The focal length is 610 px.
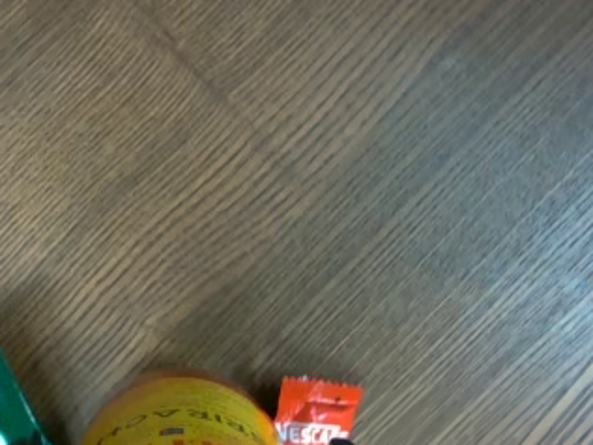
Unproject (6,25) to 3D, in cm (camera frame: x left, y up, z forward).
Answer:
(10.2, 7.0, 20.2)

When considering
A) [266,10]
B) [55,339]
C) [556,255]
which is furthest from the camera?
[556,255]

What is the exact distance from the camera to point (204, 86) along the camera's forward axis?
218mm

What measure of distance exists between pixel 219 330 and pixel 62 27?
12.1 centimetres

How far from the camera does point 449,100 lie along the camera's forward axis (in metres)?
0.239

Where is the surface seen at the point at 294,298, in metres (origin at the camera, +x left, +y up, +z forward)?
(0.001, -0.027, 0.222)

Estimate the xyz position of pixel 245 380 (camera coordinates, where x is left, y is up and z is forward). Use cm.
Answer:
(1.8, -5.7, 21.5)

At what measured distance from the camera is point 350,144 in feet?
0.753

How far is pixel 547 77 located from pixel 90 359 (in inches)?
7.81

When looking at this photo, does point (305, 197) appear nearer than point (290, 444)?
No

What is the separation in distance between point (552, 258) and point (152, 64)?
0.540 feet

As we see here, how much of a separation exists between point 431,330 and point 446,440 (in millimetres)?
41

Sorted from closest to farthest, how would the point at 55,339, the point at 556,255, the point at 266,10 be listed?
the point at 55,339
the point at 266,10
the point at 556,255

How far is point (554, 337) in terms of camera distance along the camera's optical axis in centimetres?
24.5

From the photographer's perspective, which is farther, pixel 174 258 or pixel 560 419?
pixel 560 419

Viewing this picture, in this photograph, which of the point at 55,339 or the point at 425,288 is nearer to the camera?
the point at 55,339

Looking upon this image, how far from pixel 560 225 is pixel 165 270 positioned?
5.84 inches

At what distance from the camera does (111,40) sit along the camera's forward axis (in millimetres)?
210

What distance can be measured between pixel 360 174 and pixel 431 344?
6.8 centimetres

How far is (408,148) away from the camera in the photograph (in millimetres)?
235

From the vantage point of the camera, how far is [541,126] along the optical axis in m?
0.248

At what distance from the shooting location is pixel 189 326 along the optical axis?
21.2cm

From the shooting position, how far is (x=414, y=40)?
237 mm
